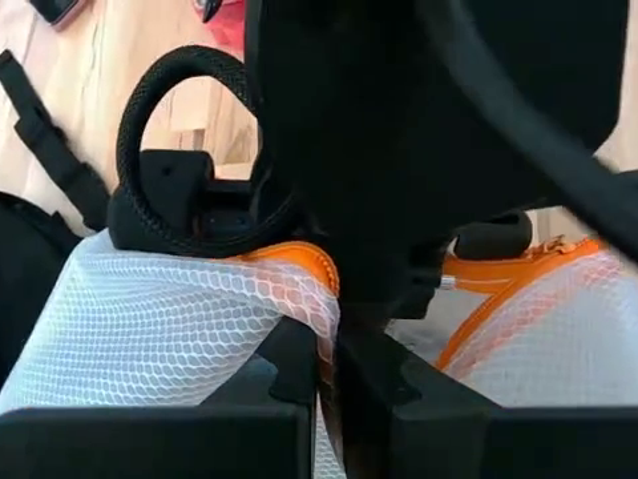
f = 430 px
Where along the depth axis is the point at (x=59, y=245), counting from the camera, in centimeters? The camera is 27.7 cm from the point at (x=59, y=245).
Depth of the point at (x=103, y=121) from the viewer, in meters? About 0.355 m.
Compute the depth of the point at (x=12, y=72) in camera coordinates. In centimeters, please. Roughly 39.5 cm.
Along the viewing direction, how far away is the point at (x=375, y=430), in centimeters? I'd estimate 6.5 cm.
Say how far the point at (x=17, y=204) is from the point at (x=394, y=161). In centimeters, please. It comes to 32.4 cm.
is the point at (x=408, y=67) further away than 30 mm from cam yes
